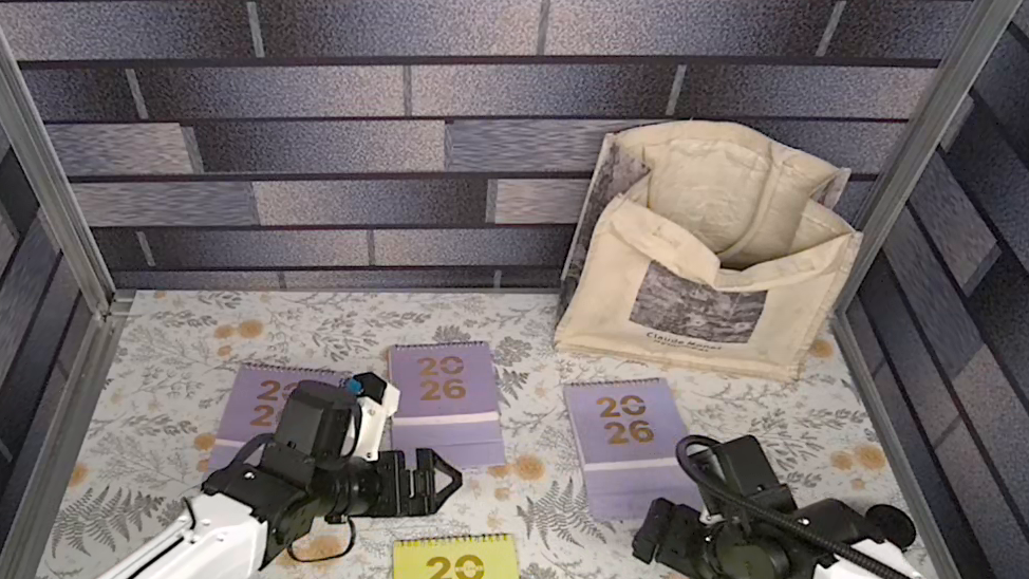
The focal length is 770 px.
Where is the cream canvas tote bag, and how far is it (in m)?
(713, 243), 1.151 m
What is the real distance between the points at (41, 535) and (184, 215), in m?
0.495
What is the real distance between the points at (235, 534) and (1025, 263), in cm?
90.7
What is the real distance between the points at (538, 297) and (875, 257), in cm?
51.8
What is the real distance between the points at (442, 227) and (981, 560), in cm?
83.6
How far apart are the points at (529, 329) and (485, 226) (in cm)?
17.3
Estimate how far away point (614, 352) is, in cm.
115.4
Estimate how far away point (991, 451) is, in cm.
92.8
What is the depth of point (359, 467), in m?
0.752
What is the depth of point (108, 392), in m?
1.116
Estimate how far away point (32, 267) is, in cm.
107.5
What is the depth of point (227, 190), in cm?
112.2
